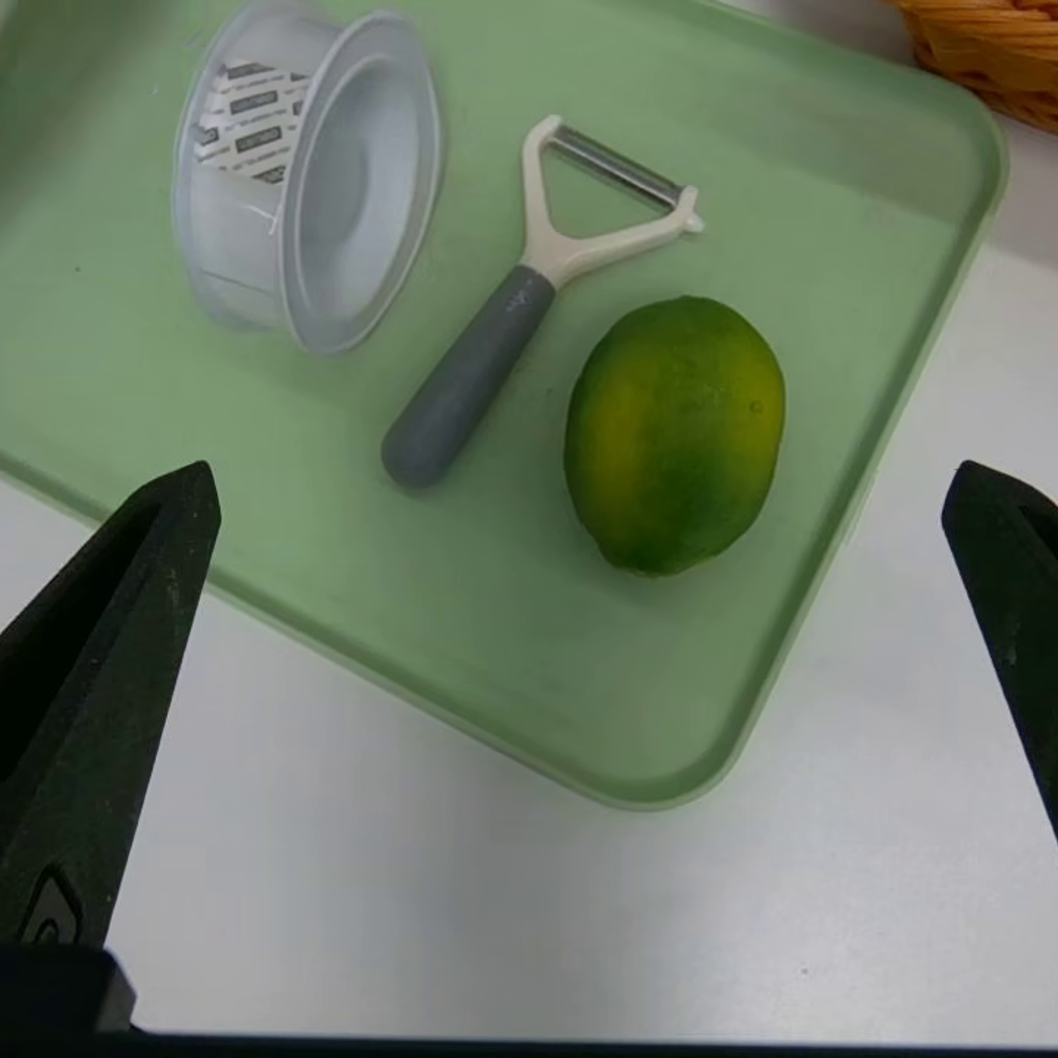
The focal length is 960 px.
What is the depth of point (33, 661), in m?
0.081
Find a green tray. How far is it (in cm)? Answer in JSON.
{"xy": [27, 340], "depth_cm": 37.1}
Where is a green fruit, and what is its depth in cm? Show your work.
Pixel: (673, 413)
Edges: (656, 575), (691, 298)
Size in pixels = √((691 − 656)² + (575 − 298)²) = 279 px
Real size ≈ 8.1 cm
Depth = focal length × real size ÷ size in pixels = 960 × 8.1 ÷ 279 = 27.9 cm
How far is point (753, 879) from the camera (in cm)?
30.0
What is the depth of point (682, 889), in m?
0.303
